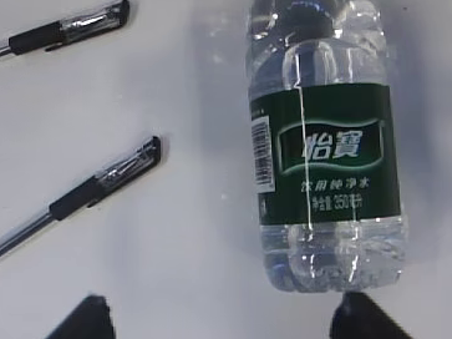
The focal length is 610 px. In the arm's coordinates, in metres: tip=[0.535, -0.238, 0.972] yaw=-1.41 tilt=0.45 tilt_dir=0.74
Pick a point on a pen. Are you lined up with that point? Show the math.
Pen: at (67, 31)
Spot straight below the gripper: (292, 233)
Gap right in the image ≈ -0.124 m
Gap up in the image ≈ 0.094 m
Image right, in the arm's axes = (cos(yaw), sin(yaw)) = (cos(-1.41), sin(-1.41)) = (0.160, -0.987)
Image up, in the arm's axes = (-sin(yaw), cos(yaw)) = (0.987, 0.160)
Move = gap right × image right + gap up × image up = -0.124 × (0.160, -0.987) + 0.094 × (0.987, 0.160) = (0.073, 0.137) m
New position = tip + move = (0.535, -0.238) + (0.073, 0.137) = (0.608, -0.101) m
Length of the move = √(0.073² + 0.137²) = 0.155 m
Lined up (within 0.02 m)? 0.155 ≥ 0.02, so no
